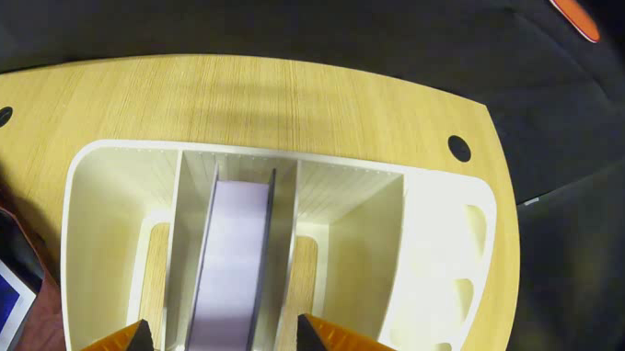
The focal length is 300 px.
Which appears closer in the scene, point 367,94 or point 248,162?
point 248,162

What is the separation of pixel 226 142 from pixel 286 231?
24.6 centimetres

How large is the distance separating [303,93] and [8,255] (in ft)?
1.717

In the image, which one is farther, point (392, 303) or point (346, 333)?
point (392, 303)

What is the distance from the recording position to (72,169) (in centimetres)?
16.8

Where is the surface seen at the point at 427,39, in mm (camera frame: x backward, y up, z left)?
(-379, 227, -191)

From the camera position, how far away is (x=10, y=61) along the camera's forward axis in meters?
0.309

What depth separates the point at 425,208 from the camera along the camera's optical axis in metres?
0.223

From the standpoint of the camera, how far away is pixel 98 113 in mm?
385

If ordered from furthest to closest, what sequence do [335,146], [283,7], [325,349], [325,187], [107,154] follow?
[335,146] → [283,7] → [325,187] → [107,154] → [325,349]

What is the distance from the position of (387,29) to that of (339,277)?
14.83 inches

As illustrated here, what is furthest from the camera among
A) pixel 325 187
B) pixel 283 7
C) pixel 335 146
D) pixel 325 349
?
pixel 335 146

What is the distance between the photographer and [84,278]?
18.0 cm

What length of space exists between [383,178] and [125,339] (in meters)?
0.209

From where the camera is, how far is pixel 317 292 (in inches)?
13.67

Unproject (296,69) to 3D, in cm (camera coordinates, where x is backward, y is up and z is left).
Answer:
(-49.6, 21.0, 1.5)

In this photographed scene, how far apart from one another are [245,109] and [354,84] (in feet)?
0.676

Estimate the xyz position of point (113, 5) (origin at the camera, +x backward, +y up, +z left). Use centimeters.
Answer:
(-27.8, 28.1, 23.7)

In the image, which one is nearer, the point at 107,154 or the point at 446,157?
the point at 107,154

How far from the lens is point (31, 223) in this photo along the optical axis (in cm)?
28.3

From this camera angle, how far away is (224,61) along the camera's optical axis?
18.72 inches

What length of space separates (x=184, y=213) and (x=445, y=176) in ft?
0.676

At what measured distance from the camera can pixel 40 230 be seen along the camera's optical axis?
0.933 ft
